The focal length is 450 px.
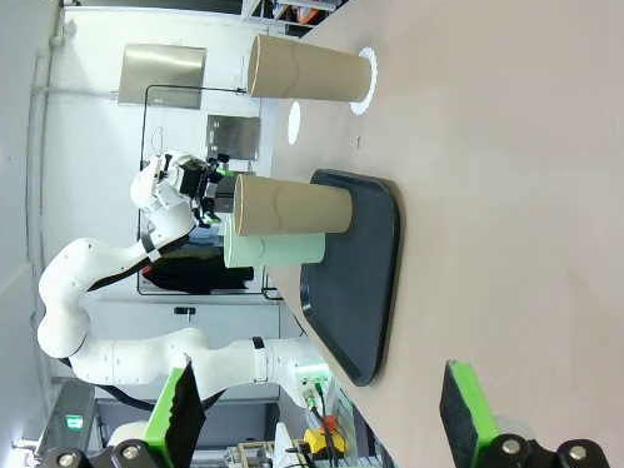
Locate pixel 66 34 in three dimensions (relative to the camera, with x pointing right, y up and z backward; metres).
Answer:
(-2.281, 1.884, -3.524)

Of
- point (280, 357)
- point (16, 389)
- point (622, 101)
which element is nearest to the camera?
point (622, 101)

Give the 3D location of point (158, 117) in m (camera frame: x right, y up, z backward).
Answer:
(-1.435, 1.101, -3.988)

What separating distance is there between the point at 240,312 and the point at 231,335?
27.6 centimetres

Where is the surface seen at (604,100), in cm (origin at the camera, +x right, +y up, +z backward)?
(18.4, 8.6, -23.6)

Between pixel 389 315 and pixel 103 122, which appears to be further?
pixel 103 122

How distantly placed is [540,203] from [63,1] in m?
4.507

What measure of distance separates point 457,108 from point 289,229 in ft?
0.952

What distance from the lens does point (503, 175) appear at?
0.336m

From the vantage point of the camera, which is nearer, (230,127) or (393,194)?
(393,194)

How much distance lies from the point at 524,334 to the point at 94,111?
4281 mm

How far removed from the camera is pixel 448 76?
412 millimetres

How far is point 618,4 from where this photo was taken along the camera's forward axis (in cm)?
21.4

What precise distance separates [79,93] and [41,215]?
1202 millimetres

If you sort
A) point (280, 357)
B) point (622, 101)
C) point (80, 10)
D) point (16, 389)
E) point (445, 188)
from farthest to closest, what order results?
point (80, 10) → point (16, 389) → point (280, 357) → point (445, 188) → point (622, 101)

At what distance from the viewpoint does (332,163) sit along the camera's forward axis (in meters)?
0.729

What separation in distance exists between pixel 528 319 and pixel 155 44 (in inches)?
169.36

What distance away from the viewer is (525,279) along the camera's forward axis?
12.06 inches

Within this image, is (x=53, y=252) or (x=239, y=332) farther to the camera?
(x=239, y=332)

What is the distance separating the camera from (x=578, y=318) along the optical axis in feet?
0.838

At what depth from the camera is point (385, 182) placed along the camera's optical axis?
539 mm

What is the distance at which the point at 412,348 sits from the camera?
460mm

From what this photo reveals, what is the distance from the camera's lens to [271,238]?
0.698 metres
